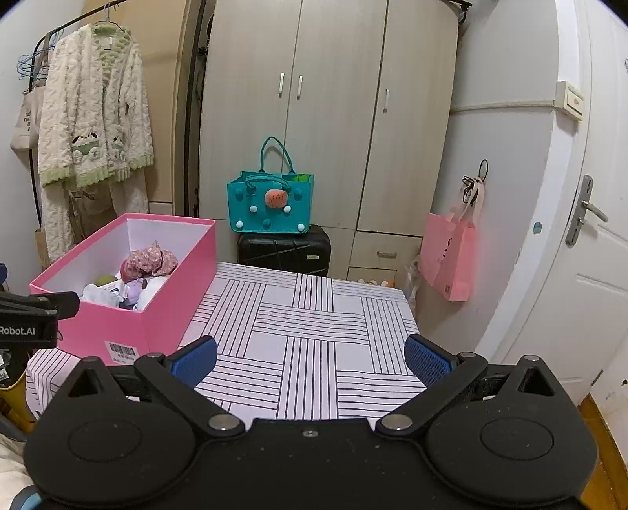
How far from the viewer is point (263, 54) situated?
2.983ft

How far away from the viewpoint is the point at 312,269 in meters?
1.131

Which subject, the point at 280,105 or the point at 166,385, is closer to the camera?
the point at 166,385

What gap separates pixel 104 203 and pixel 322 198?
1.099 meters

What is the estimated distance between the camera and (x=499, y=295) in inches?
29.48

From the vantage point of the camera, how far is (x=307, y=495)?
0.038 m

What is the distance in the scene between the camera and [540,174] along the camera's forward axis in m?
0.574

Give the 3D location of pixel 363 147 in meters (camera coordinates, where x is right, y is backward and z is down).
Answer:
(0.226, -1.128, -0.516)

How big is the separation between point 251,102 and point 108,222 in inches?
36.81

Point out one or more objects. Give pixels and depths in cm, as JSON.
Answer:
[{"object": "striped tablecloth", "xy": [314, 352], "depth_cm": 40.9}, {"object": "pink tote", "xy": [446, 254], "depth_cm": 99.3}, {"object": "black suitcase", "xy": [285, 248], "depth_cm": 107.6}, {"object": "teal bag", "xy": [270, 202], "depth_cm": 98.7}, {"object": "wardrobe", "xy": [329, 98], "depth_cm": 102.0}]

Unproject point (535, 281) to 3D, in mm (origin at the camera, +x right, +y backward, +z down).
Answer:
(688, -693, 28)

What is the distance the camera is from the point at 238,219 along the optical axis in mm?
1047

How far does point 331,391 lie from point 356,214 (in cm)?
102.5

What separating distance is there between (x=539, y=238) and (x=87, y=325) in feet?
3.268

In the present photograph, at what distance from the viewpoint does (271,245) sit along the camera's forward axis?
106.7 centimetres

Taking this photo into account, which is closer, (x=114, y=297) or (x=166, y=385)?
(x=166, y=385)

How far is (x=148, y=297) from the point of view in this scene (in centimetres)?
36.0

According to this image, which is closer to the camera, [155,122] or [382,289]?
[382,289]
